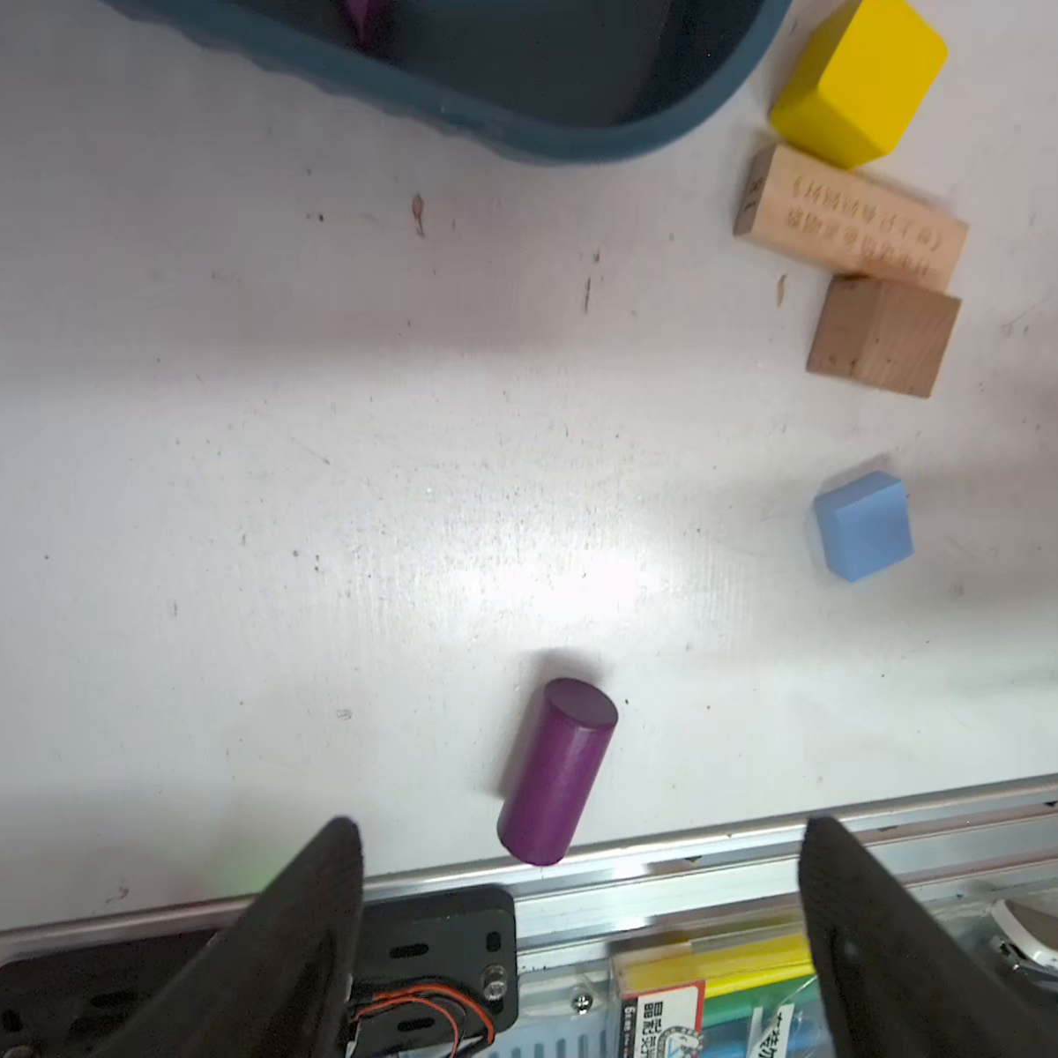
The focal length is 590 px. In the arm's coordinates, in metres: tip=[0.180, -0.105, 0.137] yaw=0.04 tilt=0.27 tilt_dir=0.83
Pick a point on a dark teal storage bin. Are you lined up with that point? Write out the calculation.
Dark teal storage bin: pixel (562, 78)
Spot straight below the gripper: (512, 566)
Offset right in the image ≈ 0.020 m
Offset up in the image ≈ 0.143 m
Image right, in the arm's axes = (cos(yaw), sin(yaw)) = (cos(0.04), sin(0.04)) = (0.999, 0.040)
Image up, in the arm's axes = (-sin(yaw), cos(yaw)) = (-0.040, 0.999)
Move = offset right · image right + offset up · image up = 0.020 · (0.999, 0.040) + 0.143 · (-0.040, 0.999) = (0.014, 0.144) m
Goal = tip + move = (0.180, -0.105) + (0.014, 0.144) = (0.194, 0.039) m
Length of the move = √(0.014² + 0.144²) = 0.145 m
Lined up (within 0.02 m)? 0.145 ≥ 0.02, so no
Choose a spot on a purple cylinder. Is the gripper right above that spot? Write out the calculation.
Purple cylinder: pixel (579, 714)
Spot straight below the gripper: (512, 566)
Offset right in the image ≈ 0.021 m
Offset up in the image ≈ -0.050 m
Image right, in the arm's axes = (cos(yaw), sin(yaw)) = (cos(0.04), sin(0.04)) = (0.999, 0.040)
Image up, in the arm's axes = (-sin(yaw), cos(yaw)) = (-0.040, 0.999)
Move = offset right · image right + offset up · image up = 0.021 · (0.999, 0.040) + (-0.050) · (-0.040, 0.999) = (0.023, -0.049) m
Goal = tip + move = (0.180, -0.105) + (0.023, -0.049) = (0.203, -0.154) m
Length of the move = √(0.023² + (-0.049)²) = 0.054 m
Lined up (within 0.02 m)? 0.054 ≥ 0.02, so no
